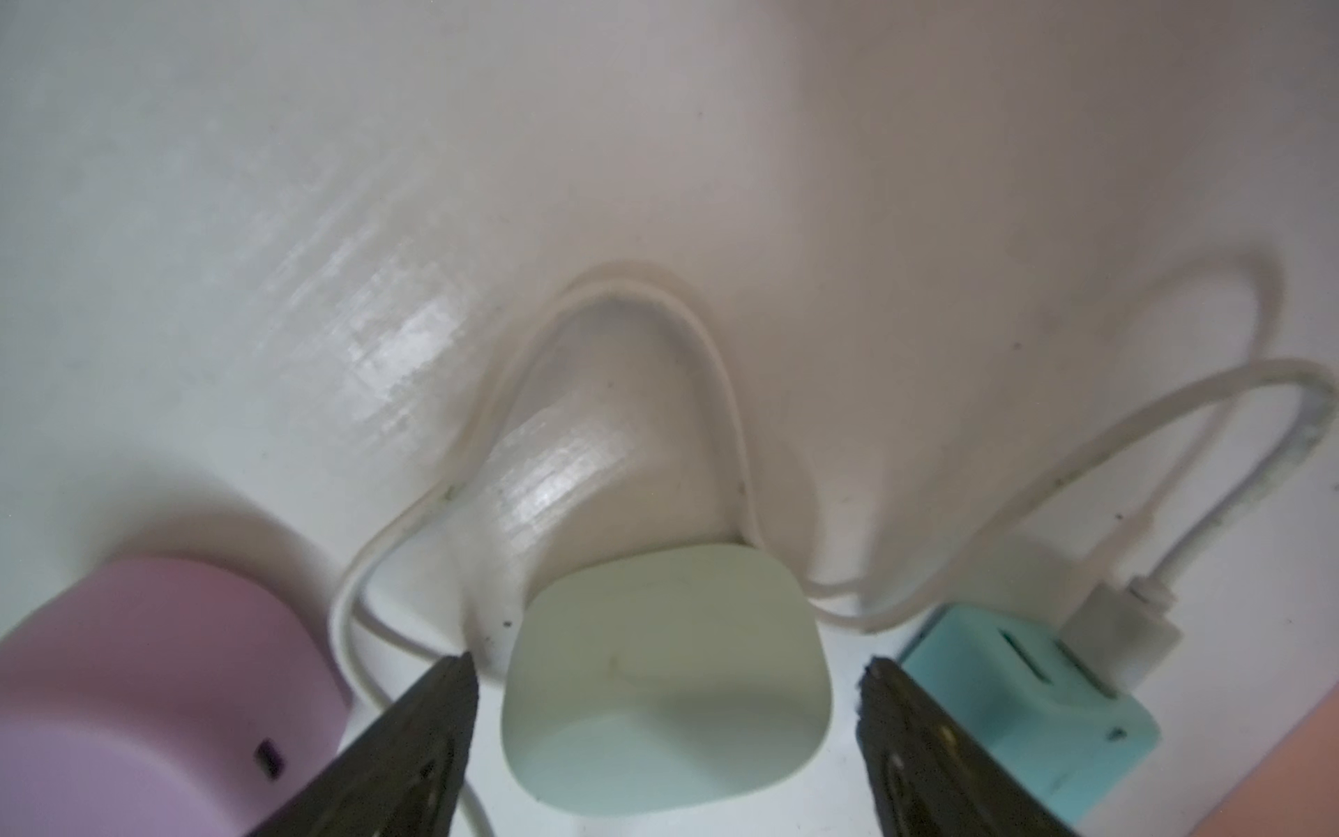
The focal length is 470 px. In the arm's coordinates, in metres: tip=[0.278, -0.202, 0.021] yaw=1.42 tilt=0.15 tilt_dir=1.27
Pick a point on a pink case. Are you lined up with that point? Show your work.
Pink case: at (174, 704)
Spot straight below the gripper: (667, 680)
Error right in the picture: about -0.076 m
Error up in the picture: about 0.021 m (as if seen from straight overhead; perspective puts the point's pixel below the landing spot)
Picture right, in the arm's axes = (cos(yaw), sin(yaw)) = (cos(1.42), sin(1.42)) = (0.150, 0.989)
Picture up, in the arm's axes = (-sin(yaw), cos(yaw)) = (-0.989, 0.150)
Move = error right * picture right + error up * picture up = -0.076 * (0.150, 0.989) + 0.021 * (-0.989, 0.150) = (-0.032, -0.072) m
Target = tip + move = (0.278, -0.202) + (-0.032, -0.072) = (0.246, -0.274) m
Length of the move = sqrt((-0.032)^2 + (-0.072)^2) = 0.079 m
Lined up (within 0.02 m)? 0.079 >= 0.02, so no
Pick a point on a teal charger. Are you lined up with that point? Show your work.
Teal charger: at (1062, 734)
Spot straight below the gripper: (667, 680)
Error right in the picture: about 0.072 m
Error up in the picture: about -0.003 m
Picture right, in the arm's axes = (cos(yaw), sin(yaw)) = (cos(1.42), sin(1.42)) = (0.150, 0.989)
Picture up, in the arm's axes = (-sin(yaw), cos(yaw)) = (-0.989, 0.150)
Move = error right * picture right + error up * picture up = 0.072 * (0.150, 0.989) + (-0.003) * (-0.989, 0.150) = (0.014, 0.071) m
Target = tip + move = (0.278, -0.202) + (0.014, 0.071) = (0.292, -0.131) m
Length of the move = sqrt(0.014^2 + 0.071^2) = 0.072 m
Lined up (within 0.02 m)? 0.072 >= 0.02, so no
